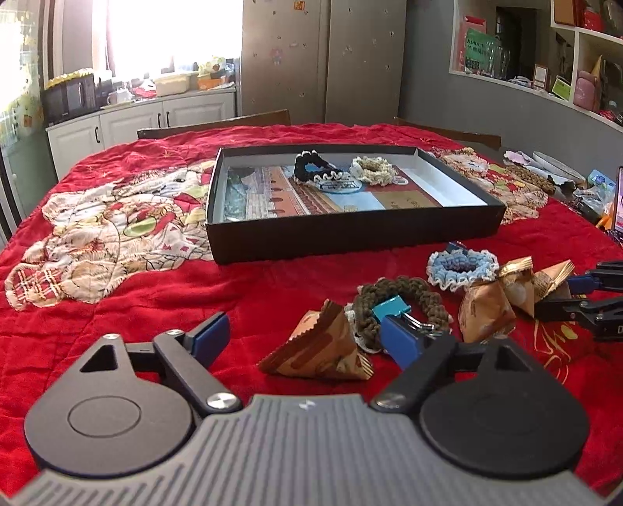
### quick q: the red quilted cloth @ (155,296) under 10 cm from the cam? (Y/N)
N.

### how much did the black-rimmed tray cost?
can't tell its price from a photo

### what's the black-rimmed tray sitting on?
it's sitting on the red cloth that covers the table.

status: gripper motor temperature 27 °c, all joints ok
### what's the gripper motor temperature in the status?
27 °c

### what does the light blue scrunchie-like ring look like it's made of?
it looks like it's made of knitted or crocheted yarn.

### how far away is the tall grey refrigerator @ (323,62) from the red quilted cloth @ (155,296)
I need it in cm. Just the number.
148.3

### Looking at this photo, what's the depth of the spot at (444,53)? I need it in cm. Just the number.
113.6

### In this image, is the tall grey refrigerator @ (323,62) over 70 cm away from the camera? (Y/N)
Y.

